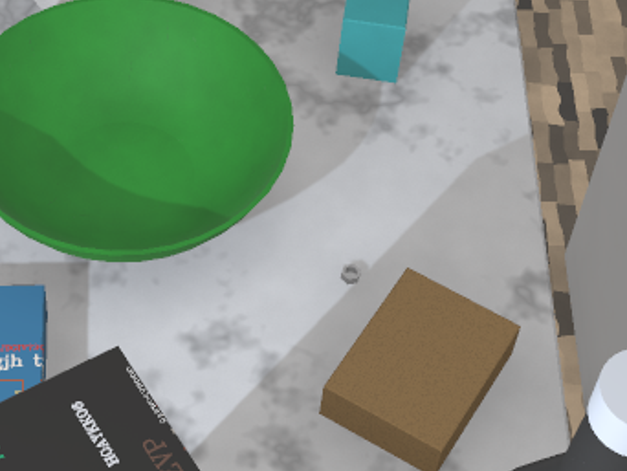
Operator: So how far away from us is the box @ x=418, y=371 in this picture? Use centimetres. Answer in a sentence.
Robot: The camera is 82.9 centimeters from the box @ x=418, y=371.
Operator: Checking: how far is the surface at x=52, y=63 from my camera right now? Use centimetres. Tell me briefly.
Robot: Roughly 93.1 centimeters.
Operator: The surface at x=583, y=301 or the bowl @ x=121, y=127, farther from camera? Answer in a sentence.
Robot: My answer is the surface at x=583, y=301.
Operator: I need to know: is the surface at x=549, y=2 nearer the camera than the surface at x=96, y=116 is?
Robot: Nope.
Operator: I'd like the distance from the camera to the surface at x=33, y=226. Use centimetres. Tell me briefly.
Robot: Maybe 87.2 centimeters.
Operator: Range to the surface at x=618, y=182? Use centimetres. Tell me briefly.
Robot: About 162.1 centimeters.
